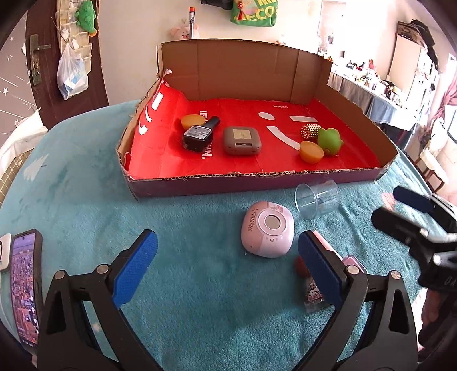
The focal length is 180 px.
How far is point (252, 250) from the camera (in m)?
0.13
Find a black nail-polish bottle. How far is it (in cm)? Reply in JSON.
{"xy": [199, 134], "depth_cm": 21.8}
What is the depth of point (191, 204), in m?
0.17
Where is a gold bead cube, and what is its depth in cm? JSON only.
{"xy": [310, 132], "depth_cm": 25.5}
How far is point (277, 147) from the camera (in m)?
0.24
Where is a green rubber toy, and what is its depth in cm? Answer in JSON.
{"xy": [330, 141], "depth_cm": 23.0}
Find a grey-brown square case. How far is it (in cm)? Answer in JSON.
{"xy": [242, 140], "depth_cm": 21.6}
